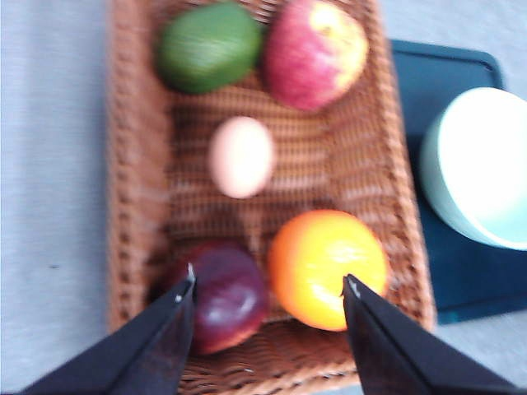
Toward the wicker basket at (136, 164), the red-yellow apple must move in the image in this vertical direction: down.
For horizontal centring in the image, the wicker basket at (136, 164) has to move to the right.
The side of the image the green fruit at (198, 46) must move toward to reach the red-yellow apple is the right.
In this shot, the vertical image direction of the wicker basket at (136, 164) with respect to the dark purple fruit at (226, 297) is up.
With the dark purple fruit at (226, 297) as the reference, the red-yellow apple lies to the right in the picture.
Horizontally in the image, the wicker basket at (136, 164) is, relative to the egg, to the left.
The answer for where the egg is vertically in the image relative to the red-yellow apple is down.
